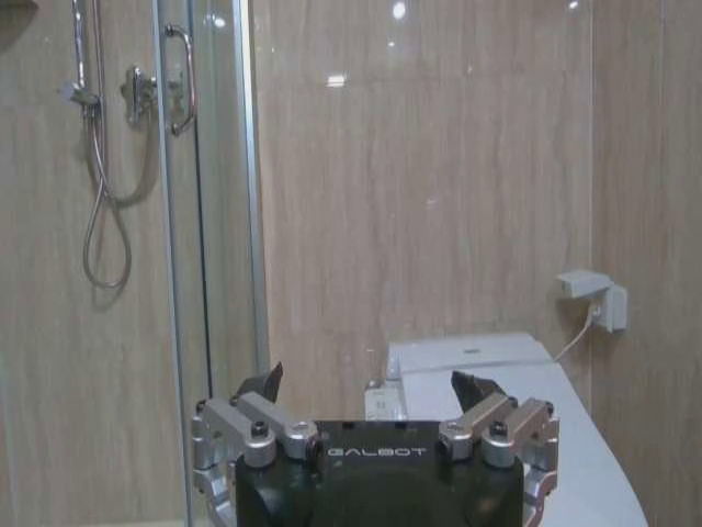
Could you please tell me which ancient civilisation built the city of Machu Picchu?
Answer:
Machu Picchu was built by the Inca civilisation in the fifteenth century.
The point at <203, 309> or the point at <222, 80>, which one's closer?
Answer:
the point at <203, 309>
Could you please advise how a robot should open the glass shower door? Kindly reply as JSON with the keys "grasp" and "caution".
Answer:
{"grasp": "Close the gripper around the vertical metal handle and pull or push gently, following the door's natural motion.", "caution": "Avoid knocking the glass, and stop if the door resists."}
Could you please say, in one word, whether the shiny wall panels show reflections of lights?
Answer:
Yes
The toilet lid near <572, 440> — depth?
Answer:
67.1 cm
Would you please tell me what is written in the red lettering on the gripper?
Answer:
The lettering on the gripper is actually whitish rather than red, and it reads "GALBOT".
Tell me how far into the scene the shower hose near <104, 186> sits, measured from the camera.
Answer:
113.6 cm
